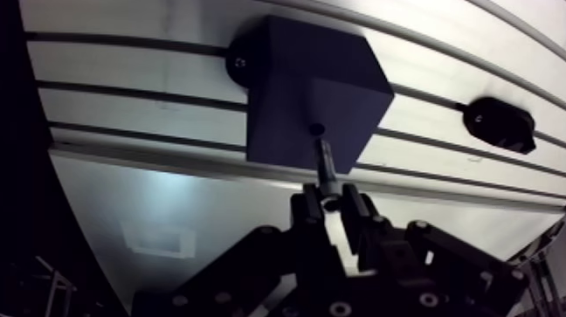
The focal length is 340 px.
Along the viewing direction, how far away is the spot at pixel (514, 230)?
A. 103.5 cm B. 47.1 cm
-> B
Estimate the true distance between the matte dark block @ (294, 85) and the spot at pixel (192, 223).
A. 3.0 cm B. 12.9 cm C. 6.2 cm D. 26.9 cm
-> D
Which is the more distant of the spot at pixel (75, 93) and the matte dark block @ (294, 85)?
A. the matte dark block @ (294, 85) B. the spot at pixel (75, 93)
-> B
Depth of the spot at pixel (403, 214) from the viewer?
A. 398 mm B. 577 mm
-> A
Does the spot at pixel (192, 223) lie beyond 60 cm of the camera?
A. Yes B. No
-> B
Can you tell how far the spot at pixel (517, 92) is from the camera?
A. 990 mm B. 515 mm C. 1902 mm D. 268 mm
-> D
